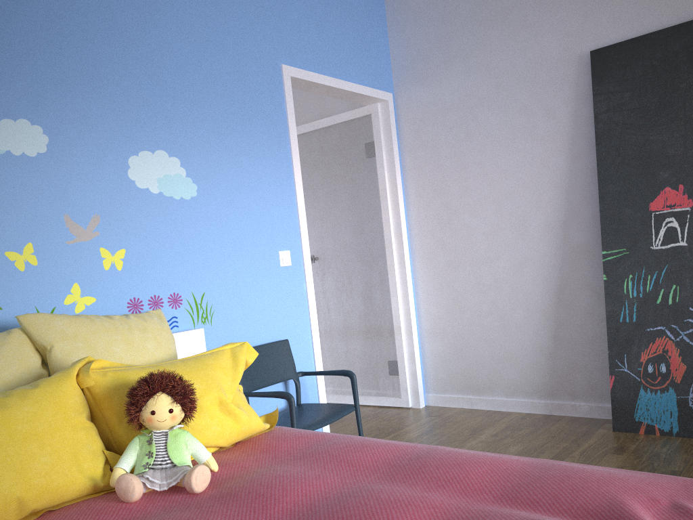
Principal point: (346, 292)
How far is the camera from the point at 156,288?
257cm

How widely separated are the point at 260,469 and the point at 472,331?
2.42 m

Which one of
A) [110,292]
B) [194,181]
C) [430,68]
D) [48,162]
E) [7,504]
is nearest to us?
[7,504]

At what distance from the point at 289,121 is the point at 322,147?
1.09 metres

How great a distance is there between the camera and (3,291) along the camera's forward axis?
2102 mm

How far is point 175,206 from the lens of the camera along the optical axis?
2666mm

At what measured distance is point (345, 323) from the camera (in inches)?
171

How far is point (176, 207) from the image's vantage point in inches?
105

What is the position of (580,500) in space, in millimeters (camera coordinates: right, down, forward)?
(495, 438, 1269)

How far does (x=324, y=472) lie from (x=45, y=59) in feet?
6.07

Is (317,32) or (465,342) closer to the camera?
(317,32)

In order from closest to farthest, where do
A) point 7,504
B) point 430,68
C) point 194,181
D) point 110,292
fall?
point 7,504 < point 110,292 < point 194,181 < point 430,68

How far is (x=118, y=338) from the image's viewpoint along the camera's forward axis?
2.06 meters

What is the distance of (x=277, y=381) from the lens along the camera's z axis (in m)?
2.96

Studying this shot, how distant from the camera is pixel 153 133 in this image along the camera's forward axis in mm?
2602

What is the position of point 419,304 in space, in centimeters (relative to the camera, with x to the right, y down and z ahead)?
(50, 8, 409)

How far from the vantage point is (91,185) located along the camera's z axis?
2.37 metres

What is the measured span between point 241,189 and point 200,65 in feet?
1.97

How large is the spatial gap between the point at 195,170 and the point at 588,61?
218 cm

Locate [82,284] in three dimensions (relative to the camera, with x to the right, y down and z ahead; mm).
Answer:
(-1024, -32, 2321)

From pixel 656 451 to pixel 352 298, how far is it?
216 centimetres

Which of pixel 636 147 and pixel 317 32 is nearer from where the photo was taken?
pixel 636 147
